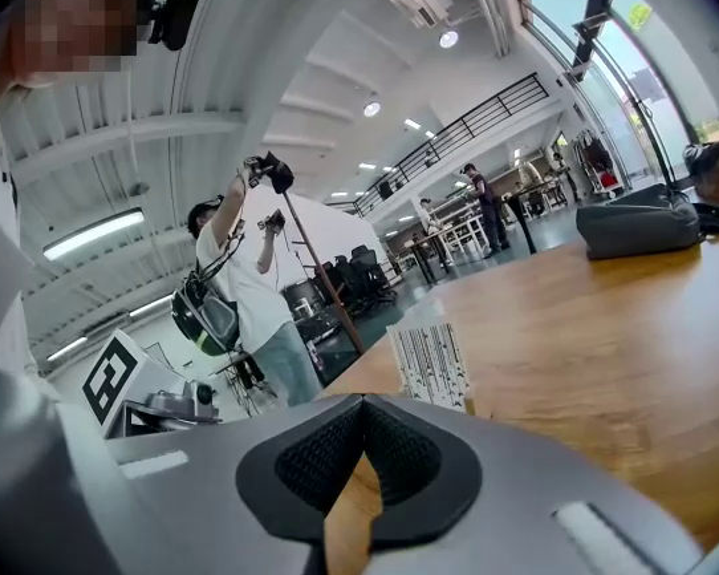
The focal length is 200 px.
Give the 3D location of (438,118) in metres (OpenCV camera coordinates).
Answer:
(2.325, -5.056, 4.723)

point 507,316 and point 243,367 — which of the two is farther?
point 243,367

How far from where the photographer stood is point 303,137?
4.863 meters

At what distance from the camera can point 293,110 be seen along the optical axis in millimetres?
4095

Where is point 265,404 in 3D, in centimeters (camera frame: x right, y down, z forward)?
(-130.1, 160.9, 239.0)

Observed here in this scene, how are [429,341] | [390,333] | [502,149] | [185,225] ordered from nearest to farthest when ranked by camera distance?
[429,341] → [390,333] → [185,225] → [502,149]

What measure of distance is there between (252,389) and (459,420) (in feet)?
13.068

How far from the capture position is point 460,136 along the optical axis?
4.681m

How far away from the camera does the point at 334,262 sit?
3876mm

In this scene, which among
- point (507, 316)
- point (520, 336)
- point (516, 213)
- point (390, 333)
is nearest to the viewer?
point (390, 333)

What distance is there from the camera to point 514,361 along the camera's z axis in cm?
24.4

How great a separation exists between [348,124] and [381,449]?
6.814m

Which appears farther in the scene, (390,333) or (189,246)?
(189,246)

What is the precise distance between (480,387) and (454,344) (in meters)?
0.132

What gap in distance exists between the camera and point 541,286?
0.386m

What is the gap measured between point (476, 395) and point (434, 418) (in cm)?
22.8

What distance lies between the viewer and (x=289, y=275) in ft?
10.022

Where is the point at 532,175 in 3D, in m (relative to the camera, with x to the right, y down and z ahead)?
(1.249, -0.819, 1.066)

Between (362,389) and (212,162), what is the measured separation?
268.5cm

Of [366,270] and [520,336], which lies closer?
[520,336]

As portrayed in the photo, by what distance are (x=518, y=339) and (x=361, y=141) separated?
22.308 feet

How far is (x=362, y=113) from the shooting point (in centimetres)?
470.7

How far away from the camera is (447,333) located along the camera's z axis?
185 millimetres
